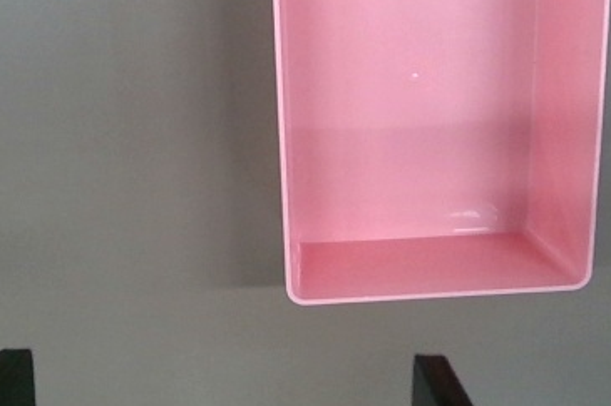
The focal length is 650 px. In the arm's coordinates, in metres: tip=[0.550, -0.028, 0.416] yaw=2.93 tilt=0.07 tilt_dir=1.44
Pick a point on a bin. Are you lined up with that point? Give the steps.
Bin: pixel (568, 62)
Going straight down, the gripper lands at: (251, 109)
Gap right in the image ≈ 0.255 m
Gap up in the image ≈ 0.042 m
Image right, in the arm's axes = (cos(yaw), sin(yaw)) = (cos(2.93), sin(2.93)) = (-0.978, 0.210)
Image up, in the arm's axes = (-sin(yaw), cos(yaw)) = (-0.210, -0.978)
Move = gap right * image right + gap up * image up = 0.255 * (-0.978, 0.210) + 0.042 * (-0.210, -0.978) = (-0.258, 0.012) m
Goal = tip + move = (0.550, -0.028) + (-0.258, 0.012) = (0.292, -0.016) m
Distance to move = sqrt((-0.258)^2 + 0.012^2) = 0.258 m
Lined up (within 0.02 m)? 0.258 >= 0.02, so no
